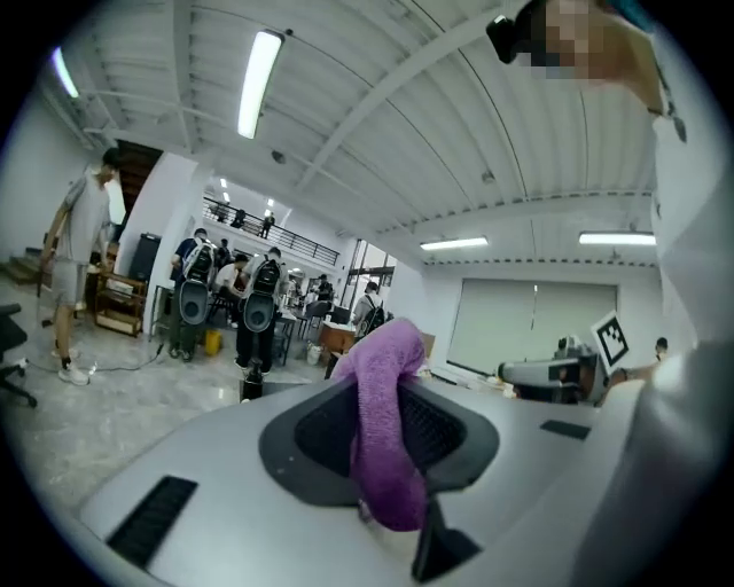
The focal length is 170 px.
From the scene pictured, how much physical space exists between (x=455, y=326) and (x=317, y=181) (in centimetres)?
418.7

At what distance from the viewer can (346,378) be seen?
9.2cm

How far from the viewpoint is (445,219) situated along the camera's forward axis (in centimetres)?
251.0

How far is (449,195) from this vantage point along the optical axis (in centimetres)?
203.1

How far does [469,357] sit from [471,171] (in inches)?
143.51

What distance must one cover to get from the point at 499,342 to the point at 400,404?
425.2 centimetres

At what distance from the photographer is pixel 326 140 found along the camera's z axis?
1577mm

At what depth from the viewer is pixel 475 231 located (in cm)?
258.0

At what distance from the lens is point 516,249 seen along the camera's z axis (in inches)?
103.97

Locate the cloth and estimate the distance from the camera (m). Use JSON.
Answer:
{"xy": [388, 431], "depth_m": 0.082}

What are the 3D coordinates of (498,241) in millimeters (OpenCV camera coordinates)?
(2306, -927, 2634)

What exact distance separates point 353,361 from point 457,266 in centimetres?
468.5

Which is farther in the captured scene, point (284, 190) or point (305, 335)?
point (305, 335)

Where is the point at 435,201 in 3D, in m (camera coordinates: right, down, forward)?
(0.939, -1.318, 2.235)

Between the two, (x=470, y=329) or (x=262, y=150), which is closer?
(x=262, y=150)

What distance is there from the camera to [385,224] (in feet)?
10.744

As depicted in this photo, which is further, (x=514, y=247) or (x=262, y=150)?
(x=514, y=247)

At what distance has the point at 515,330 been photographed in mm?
2971
